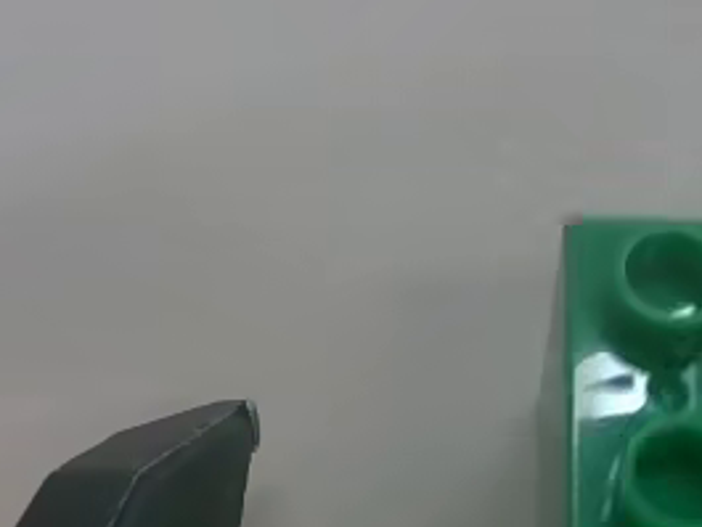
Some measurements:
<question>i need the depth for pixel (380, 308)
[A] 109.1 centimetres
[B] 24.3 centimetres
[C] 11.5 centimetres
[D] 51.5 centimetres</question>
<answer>C</answer>
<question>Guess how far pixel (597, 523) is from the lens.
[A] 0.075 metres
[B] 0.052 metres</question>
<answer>A</answer>
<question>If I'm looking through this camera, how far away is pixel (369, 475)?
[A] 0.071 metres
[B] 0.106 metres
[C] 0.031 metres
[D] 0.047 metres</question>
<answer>B</answer>
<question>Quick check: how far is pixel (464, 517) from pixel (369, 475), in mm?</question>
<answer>11 millimetres</answer>
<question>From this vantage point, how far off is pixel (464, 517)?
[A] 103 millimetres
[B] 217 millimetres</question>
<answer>A</answer>
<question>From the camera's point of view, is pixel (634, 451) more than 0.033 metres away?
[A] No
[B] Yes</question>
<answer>B</answer>
